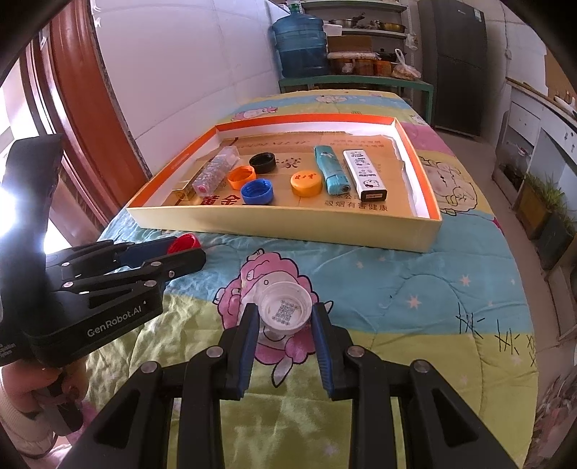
> How far away from the viewer does the point at (357, 390) sit?
6.2 centimeters
> Compute the norm of the vector from the point at (163, 127) to the point at (410, 110).
55.3 centimeters
> Is the distance from the camera to the point at (381, 127) smaller than the distance from the camera to the point at (163, 127)? True or false?
true
> Tell me the distance between the camera and the point at (333, 118).
28.1 centimeters
> What's the camera's distance to the point at (410, 110)?
38.6 centimeters
> How much distance separates the camera from the point at (297, 282)?
14.7 centimeters
> So how far away from us is the point at (364, 252) in this picture?
15.3 centimeters
